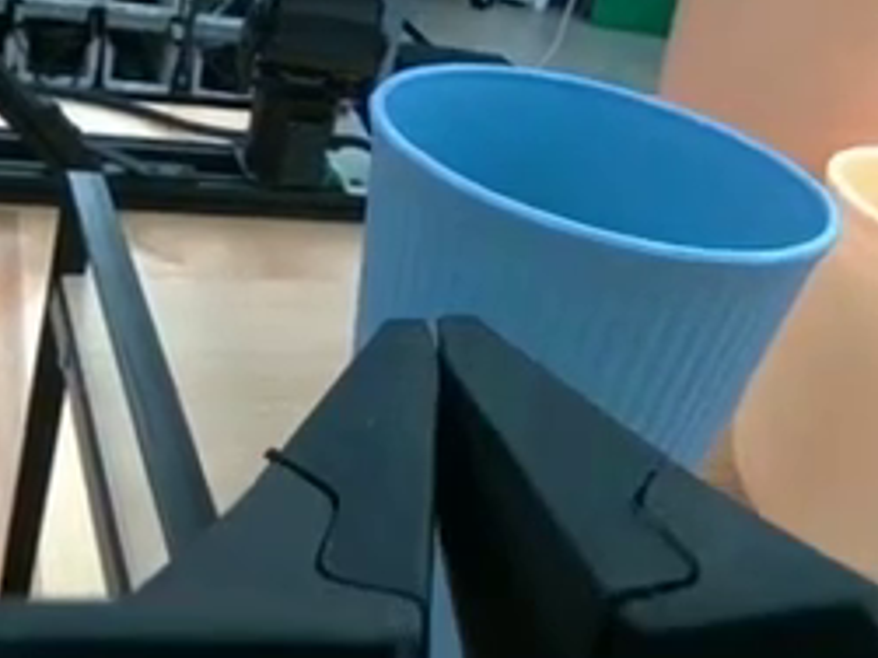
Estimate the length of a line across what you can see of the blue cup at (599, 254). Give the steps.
Physical size ≈ 6.7 cm
Endpoints: (372, 172), (780, 321)
Size in the image = √((780 - 372)² + (321 - 172)²) = 434 px
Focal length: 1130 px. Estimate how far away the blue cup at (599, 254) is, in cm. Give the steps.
Depth = focal length · physical size / size in the image = 1130 · 6.7 / 434 = 17.4 cm
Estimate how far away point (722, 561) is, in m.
0.060
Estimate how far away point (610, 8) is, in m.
4.591
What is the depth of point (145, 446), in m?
0.215
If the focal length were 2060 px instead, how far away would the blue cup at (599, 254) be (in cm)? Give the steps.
Depth = focal length · physical size / size in the image = 2060 · 6.7 / 434 = 31.8 cm
